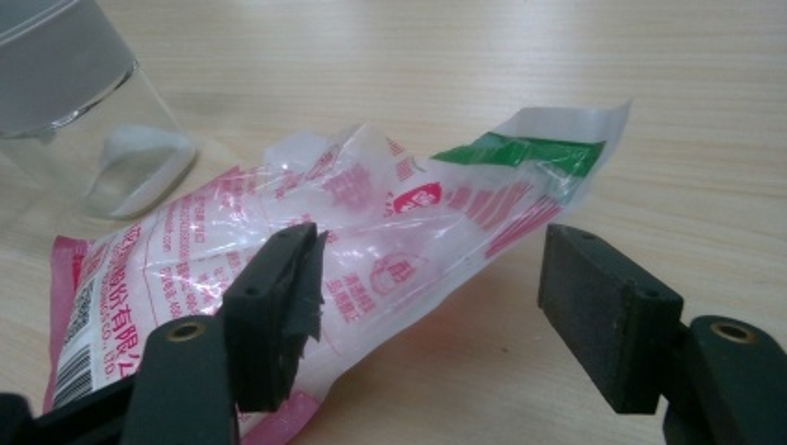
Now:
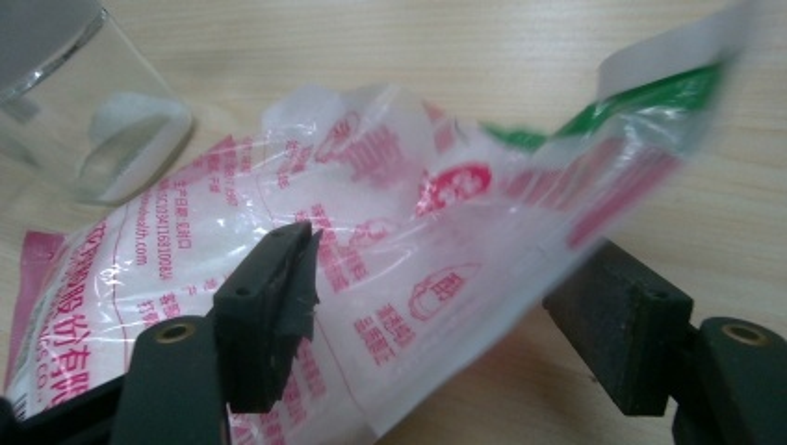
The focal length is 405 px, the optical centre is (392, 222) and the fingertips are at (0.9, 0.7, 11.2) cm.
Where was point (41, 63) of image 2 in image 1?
[82, 105]
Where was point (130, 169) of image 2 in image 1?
[140, 190]
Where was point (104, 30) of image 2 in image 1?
[132, 78]
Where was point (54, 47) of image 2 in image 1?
[96, 91]
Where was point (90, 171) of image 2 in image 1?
[100, 189]
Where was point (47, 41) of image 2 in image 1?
[89, 87]
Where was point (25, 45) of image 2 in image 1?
[73, 90]
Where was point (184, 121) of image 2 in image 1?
[188, 152]
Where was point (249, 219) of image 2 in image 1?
[252, 224]
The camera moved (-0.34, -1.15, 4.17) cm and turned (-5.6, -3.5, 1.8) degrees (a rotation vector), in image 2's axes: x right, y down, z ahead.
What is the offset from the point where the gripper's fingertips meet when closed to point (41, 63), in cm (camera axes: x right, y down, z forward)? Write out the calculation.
Same point in image 1: (82, 105)
Lens distortion: small
With the camera's turn undone = (82, 105) rotated by (5.6, 3.5, -1.8) degrees = (107, 76)
Shift in x = 107 - 41 = 66 px
Pixels from centre = 107 - 392 = -285 px
Depth = (focal length * move right - pixels from centre * move ahead) / shift = (405 * (-0.34) - (-285) * 4.17) / 66 = (-137.7 - (-1188.45)) / 66 = 1050.75 / 66 = 15.9 cm
Right of the camera = (x - centre x) * depth / focal length = (41 - 392) * 15.9 / 405 = -13.8 cm
Down from the camera = (y - centre y) * depth / focal length = (63 - 222) * 15.9 / 405 = -6.2 cm
Offset = (right, down, depth) - fingertips = (-13.8, -6.2, 15.9) - (0.9, 0.7, 11.2) = (-14.7, -6.9, 4.7) cm
Between the fingers? no
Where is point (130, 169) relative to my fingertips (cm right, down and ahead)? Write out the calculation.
Same point in image 1: (140, 190)
Lens distortion: small
With the camera's turn undone = (140, 190) rotated by (5.6, 3.5, -1.8) degrees = (169, 159)
Shift in x = 169 - 130 = 39 px
Pixels from centre = 169 - 392 = -223 px
Depth = (focal length * move right - pixels from centre * move ahead) / shift = (405 * (-0.34) - (-223) * 4.17) / 39 = (-137.7 - (-929.91)) / 39 = 792.21 / 39 = 20.3 cm
Right of the camera ~ -13.3 cm
Down from the camera ~ -2.7 cm
Offset = (right, down, depth) - fingertips = (-13.3, -2.7, 20.3) - (0.9, 0.7, 11.2) = (-14.2, -3.4, 9.1) cm
Between the fingers? no
